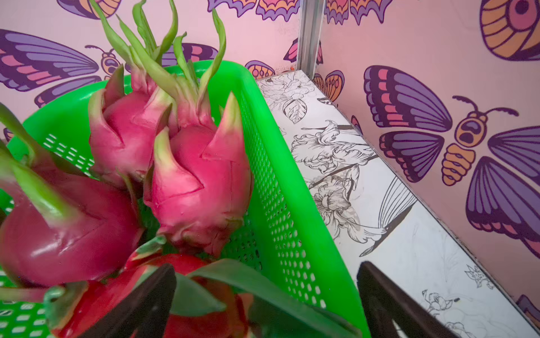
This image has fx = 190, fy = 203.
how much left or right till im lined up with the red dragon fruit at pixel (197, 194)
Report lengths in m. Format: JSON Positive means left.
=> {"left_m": 0.059}
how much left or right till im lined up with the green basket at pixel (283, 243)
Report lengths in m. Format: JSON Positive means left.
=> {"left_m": -0.016}
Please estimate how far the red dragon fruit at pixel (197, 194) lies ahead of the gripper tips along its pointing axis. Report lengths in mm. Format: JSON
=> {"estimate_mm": 73}
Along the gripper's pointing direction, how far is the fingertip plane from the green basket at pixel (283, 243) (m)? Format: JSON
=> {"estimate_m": 0.064}
